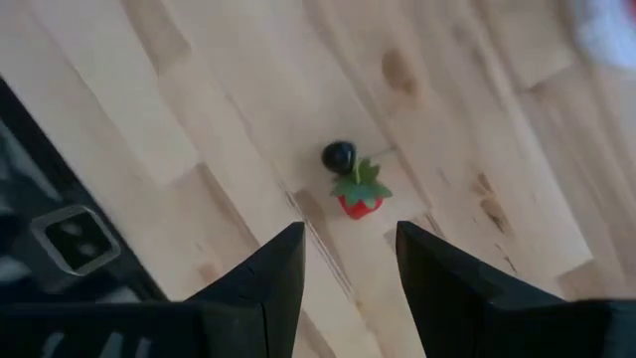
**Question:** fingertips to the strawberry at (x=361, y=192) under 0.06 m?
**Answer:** no

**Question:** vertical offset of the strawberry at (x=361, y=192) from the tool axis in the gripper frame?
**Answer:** down 0.032 m

